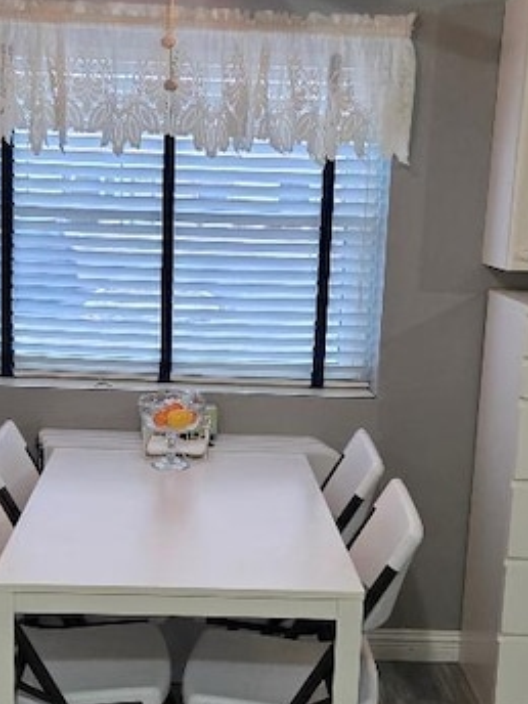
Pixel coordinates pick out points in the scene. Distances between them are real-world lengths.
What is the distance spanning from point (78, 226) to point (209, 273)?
1.47 feet

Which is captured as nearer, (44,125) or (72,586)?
(72,586)

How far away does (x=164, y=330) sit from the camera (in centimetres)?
371

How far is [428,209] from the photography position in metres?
3.64

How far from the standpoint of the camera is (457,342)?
3695 mm

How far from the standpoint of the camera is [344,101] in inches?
138

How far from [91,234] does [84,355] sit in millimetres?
394

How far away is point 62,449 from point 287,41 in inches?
54.9

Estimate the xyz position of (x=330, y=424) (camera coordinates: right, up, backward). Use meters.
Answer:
(0.21, -0.24, -3.70)

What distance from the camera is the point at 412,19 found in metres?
3.50

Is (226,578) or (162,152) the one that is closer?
(226,578)

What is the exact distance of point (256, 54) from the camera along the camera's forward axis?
347 centimetres

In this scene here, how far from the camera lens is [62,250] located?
12.0 ft

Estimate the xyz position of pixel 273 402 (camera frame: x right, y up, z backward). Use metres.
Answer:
(0.03, -0.17, -3.67)

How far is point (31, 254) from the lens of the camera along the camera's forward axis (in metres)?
3.66

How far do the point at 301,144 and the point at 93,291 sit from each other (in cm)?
82

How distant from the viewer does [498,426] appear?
3.47m

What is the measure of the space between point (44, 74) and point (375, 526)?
1.71 meters

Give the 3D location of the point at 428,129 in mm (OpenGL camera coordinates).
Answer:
(507, 683, -3602)

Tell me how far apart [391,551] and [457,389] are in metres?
1.29
